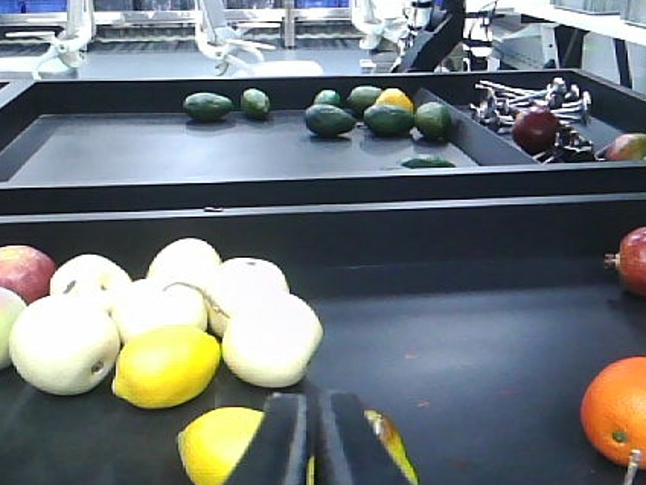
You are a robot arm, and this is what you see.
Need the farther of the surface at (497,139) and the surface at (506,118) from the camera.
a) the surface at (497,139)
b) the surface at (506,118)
b
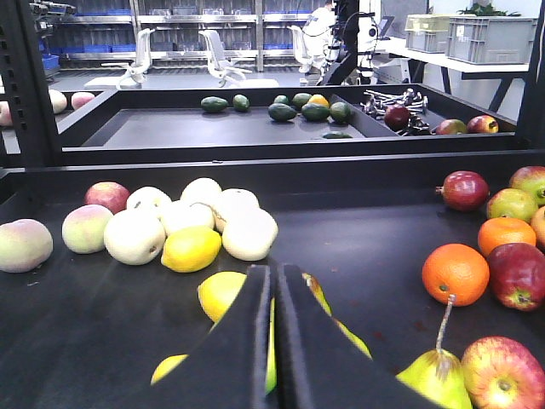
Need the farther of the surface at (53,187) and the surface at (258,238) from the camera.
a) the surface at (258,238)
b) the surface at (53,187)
b
